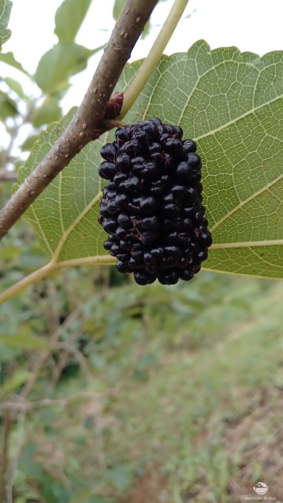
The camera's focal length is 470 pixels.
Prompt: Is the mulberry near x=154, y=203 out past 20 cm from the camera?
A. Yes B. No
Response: B

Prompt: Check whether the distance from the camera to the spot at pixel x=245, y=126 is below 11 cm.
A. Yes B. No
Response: A

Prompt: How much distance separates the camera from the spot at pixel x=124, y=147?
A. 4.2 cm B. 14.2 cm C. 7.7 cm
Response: C

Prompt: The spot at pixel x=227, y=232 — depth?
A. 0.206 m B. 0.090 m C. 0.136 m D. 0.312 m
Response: B

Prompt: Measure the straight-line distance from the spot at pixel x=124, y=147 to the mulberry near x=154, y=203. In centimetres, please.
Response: 1.1 cm.

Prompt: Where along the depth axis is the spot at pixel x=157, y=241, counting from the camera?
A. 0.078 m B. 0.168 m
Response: A

